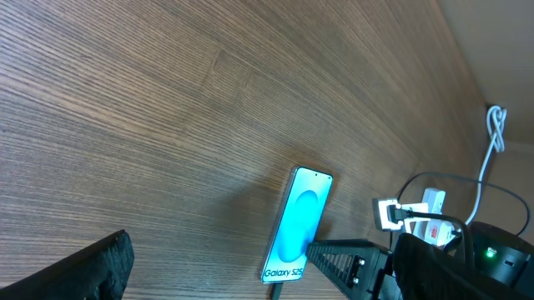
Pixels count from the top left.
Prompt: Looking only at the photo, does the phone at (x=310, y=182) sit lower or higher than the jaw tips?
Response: In the photo, the phone at (x=310, y=182) appears higher than the jaw tips.

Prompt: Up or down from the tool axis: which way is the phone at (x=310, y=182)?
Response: For pointing at the phone at (x=310, y=182), the required vertical shift in the gripper's own frame is down.

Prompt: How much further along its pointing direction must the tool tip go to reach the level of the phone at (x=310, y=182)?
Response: Depth-wise, along the approach, the phone lies in front of the fingers by 20.9 centimetres.

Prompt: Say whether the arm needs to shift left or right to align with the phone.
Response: Relative to my fingers, the phone is on my right.

